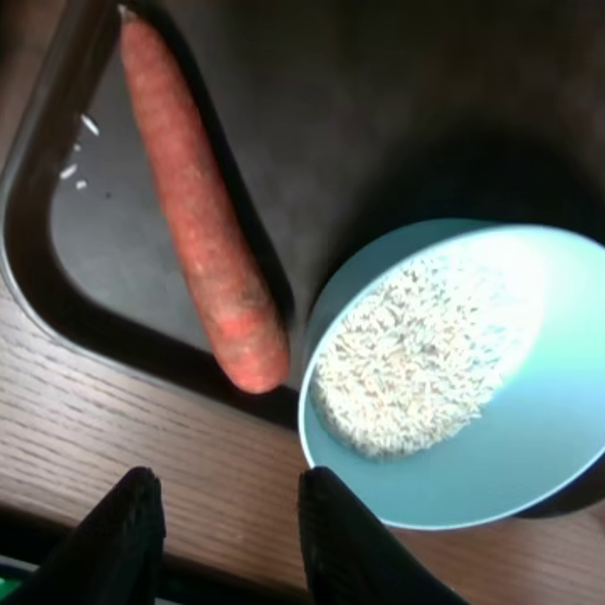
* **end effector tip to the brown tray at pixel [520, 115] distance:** 7 inches
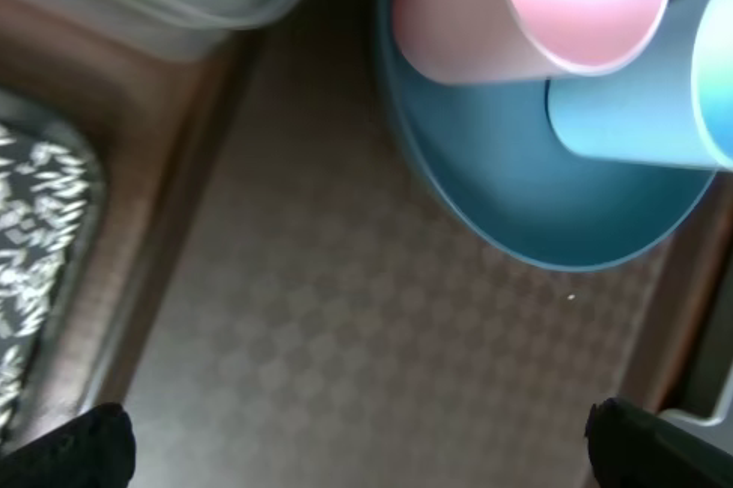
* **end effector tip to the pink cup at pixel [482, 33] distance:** 5 inches
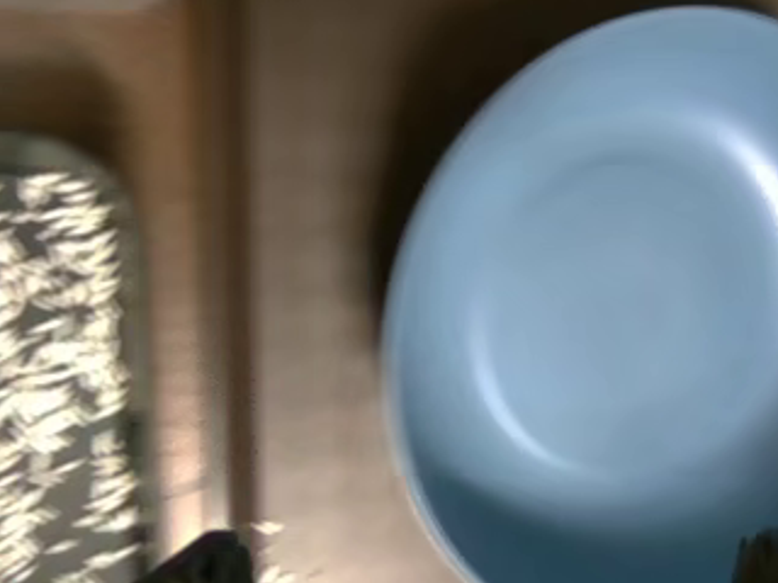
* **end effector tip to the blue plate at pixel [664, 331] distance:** 8 inches
